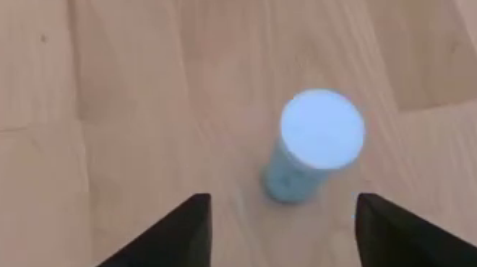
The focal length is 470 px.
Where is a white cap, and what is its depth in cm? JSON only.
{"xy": [320, 119], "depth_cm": 14.3}
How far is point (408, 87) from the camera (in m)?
0.218
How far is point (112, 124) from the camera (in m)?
0.202
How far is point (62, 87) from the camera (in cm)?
20.7
